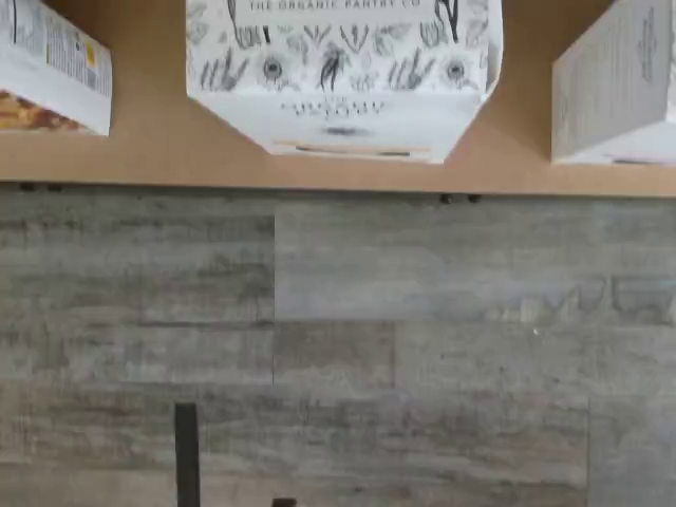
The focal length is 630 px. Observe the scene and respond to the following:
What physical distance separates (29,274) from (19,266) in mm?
10

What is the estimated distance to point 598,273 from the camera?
494 millimetres

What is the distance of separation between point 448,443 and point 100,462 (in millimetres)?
284

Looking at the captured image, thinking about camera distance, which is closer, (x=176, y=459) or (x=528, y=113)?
(x=528, y=113)

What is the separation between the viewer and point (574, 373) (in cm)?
49.7

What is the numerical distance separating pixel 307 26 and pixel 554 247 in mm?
316

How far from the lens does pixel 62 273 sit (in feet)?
1.719

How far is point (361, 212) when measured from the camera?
50.7 centimetres

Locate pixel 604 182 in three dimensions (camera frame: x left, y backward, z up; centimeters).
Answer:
(-17.0, -42.2, 5.5)

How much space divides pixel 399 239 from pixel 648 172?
7.15 inches

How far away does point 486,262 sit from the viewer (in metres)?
0.500

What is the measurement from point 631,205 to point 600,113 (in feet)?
0.625

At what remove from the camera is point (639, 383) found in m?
0.493

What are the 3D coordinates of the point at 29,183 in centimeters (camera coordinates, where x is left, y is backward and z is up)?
(22.7, -45.9, 5.9)

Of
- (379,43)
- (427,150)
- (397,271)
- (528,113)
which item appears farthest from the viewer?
(397,271)

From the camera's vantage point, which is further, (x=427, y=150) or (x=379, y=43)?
(x=427, y=150)

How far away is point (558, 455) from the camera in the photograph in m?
0.499

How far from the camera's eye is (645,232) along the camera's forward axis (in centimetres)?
49.1

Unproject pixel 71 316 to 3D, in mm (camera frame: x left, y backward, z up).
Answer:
(225, -524, -42)

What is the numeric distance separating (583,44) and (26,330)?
0.464 meters

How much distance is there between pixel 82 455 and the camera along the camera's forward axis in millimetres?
527

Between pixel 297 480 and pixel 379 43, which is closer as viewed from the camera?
pixel 379 43

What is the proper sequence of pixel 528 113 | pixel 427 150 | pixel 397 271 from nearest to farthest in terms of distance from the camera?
pixel 427 150 → pixel 528 113 → pixel 397 271
